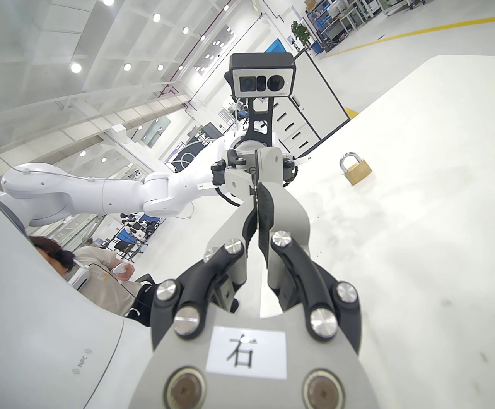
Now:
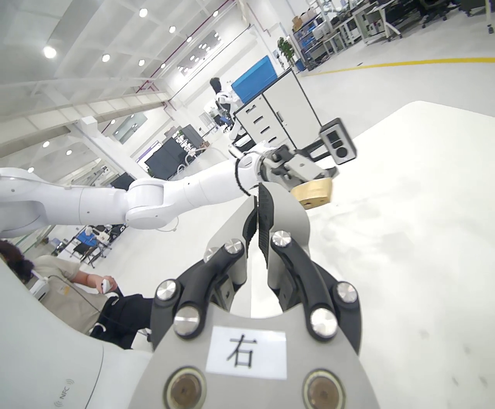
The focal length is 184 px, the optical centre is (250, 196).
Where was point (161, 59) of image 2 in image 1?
[178, 62]
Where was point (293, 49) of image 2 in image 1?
[308, 31]
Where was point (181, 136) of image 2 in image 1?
[202, 135]
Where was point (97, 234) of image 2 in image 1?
[134, 232]
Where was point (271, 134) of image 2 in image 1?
[288, 121]
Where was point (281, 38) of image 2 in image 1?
[295, 21]
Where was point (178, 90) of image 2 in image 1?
[196, 90]
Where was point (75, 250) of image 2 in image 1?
[115, 247]
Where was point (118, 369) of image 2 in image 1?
[135, 343]
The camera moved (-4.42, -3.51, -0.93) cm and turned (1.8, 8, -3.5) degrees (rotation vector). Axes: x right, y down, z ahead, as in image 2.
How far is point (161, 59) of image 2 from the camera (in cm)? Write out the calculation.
In image 1: (178, 62)
Lens distortion: too large to triangulate
Estimated depth ≈ 552.8 cm
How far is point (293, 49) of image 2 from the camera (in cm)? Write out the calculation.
In image 1: (308, 31)
Lens distortion: too large to triangulate
Estimated depth ≈ 541.8 cm
